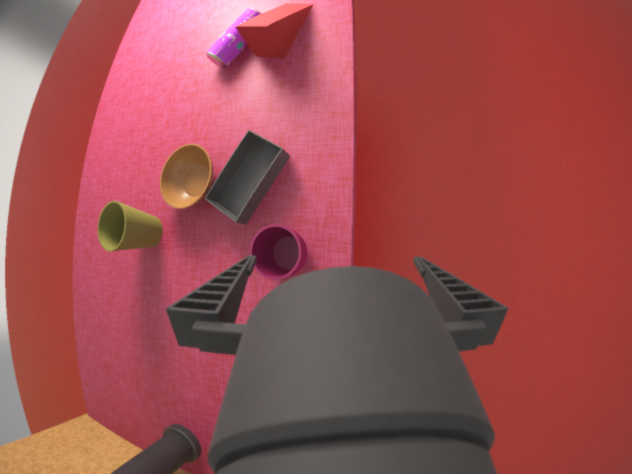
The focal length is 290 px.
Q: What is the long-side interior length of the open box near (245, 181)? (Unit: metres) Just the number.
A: 0.13
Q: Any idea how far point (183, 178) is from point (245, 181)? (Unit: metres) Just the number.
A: 0.13
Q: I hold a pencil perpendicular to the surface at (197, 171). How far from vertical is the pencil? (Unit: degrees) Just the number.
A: 1
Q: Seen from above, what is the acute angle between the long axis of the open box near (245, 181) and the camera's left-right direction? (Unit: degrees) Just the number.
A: 56
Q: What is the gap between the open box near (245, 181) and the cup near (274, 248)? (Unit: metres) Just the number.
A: 0.05
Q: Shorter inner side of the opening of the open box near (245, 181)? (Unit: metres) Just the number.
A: 0.07
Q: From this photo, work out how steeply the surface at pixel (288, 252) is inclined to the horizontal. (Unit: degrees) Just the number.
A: 0
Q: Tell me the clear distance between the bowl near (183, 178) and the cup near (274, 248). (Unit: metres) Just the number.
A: 0.13
